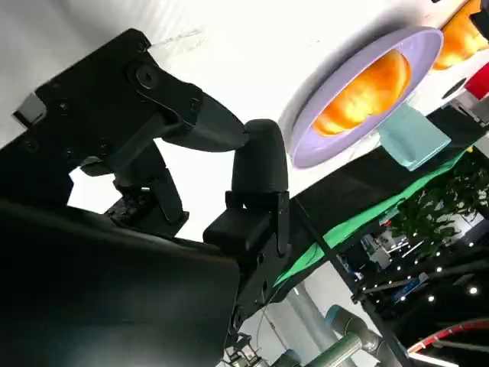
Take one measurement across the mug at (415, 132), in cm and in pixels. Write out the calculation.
Actual size ≈ 8.2 cm
Edges: (392, 156), (428, 120)
Apparent size = √((428 - 392)² + (156 - 120)²) = 51 px
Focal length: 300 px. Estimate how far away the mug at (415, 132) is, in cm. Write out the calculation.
Distance = focal length · actual size / apparent size = 300 · 8.2 / 51 = 48.2 cm
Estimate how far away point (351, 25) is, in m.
0.231
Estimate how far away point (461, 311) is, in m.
4.454
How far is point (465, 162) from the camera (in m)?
3.606
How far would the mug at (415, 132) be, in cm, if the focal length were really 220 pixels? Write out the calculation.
Distance = focal length · actual size / apparent size = 220 · 8.2 / 51 = 35.4 cm
